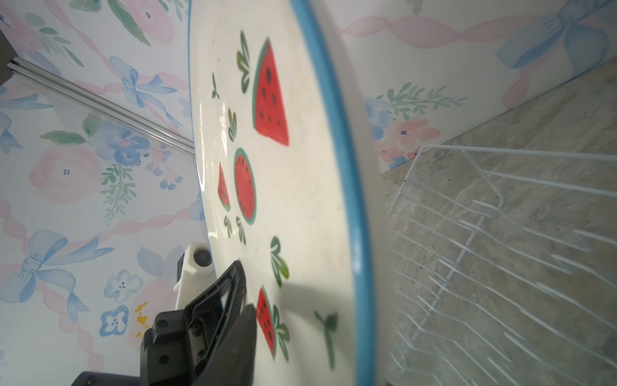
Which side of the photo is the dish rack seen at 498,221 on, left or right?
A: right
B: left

A

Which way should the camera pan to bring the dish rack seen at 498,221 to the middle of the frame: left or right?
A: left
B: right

B

